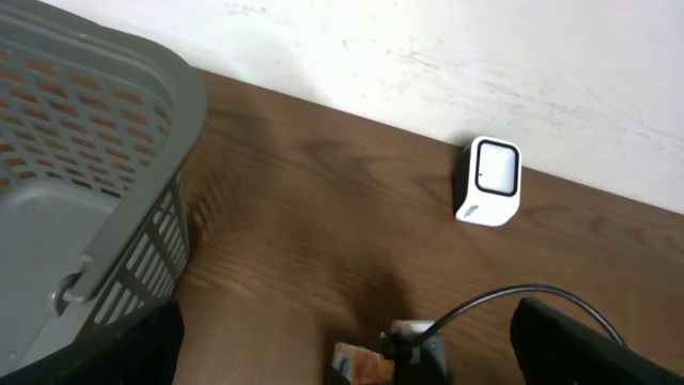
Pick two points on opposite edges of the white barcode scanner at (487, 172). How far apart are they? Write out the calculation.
Actual size ≈ 14.0 cm
Edges: (485, 224), (489, 137)
Size in pixels = √((489 − 485)² + (224 − 137)²) = 87 px
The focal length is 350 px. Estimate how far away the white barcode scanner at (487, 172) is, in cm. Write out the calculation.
Depth = focal length × actual size / size in pixels = 350 × 14.0 / 87 = 56.3 cm
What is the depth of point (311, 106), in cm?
62.3
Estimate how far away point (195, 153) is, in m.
0.531
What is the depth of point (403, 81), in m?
0.557
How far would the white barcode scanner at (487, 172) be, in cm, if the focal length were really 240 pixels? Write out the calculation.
Depth = focal length × actual size / size in pixels = 240 × 14.0 / 87 = 38.6 cm
